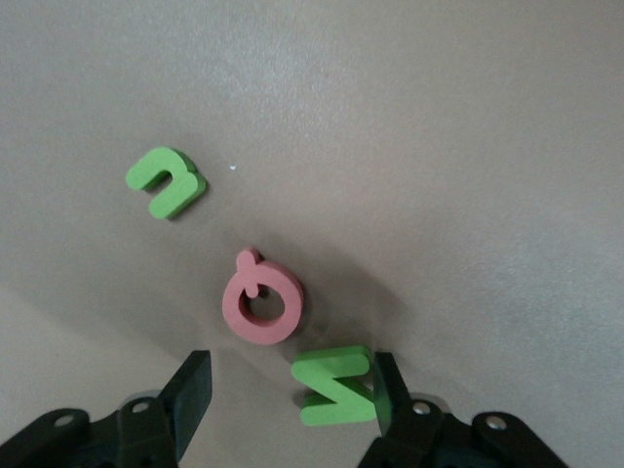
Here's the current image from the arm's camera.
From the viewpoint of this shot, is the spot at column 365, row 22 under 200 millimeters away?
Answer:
Yes.
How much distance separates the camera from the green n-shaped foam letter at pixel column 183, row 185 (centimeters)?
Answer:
Around 14.6 centimeters.
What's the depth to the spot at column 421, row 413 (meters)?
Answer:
Around 0.109 meters.
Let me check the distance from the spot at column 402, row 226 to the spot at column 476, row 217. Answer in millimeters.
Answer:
Around 28 millimeters.
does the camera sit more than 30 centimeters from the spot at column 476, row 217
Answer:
No.
